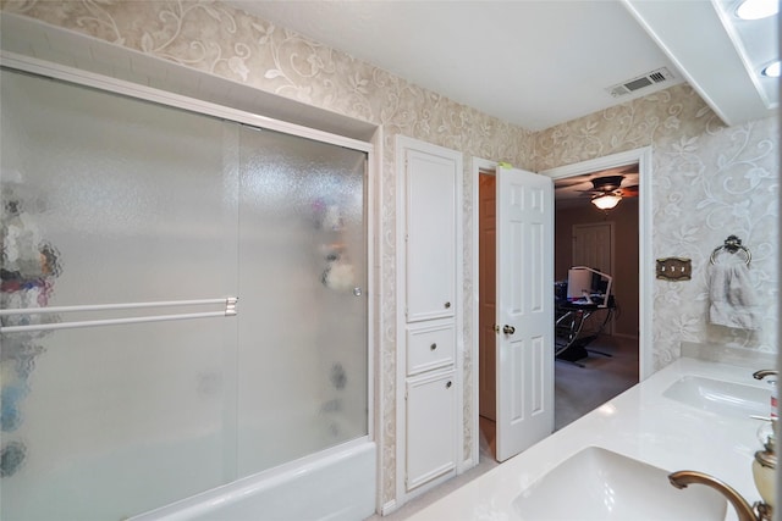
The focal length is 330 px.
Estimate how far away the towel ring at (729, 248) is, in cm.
170.4
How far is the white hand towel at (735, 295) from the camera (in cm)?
164.9
